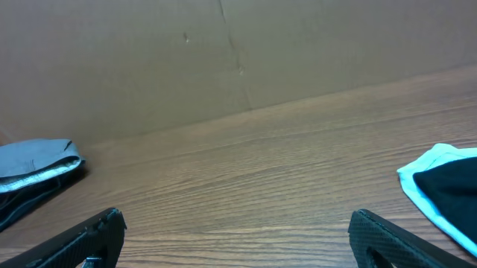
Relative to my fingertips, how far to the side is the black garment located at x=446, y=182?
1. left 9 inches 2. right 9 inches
2.

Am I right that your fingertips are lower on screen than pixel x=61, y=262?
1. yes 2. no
2.

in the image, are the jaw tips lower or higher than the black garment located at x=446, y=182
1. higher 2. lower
2.

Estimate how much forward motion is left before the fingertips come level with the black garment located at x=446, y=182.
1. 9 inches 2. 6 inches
2.

